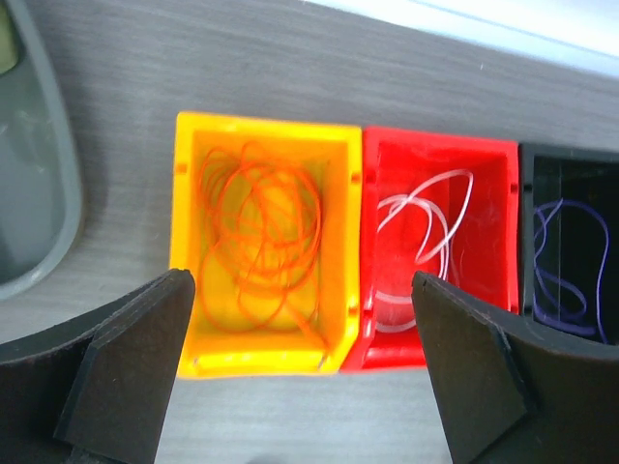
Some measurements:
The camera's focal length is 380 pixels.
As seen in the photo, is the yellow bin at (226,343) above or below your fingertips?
Below.
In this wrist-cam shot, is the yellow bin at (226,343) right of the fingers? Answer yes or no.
No.
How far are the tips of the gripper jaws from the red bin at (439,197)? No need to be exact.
232 mm.
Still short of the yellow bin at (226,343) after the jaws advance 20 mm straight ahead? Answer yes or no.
Yes.
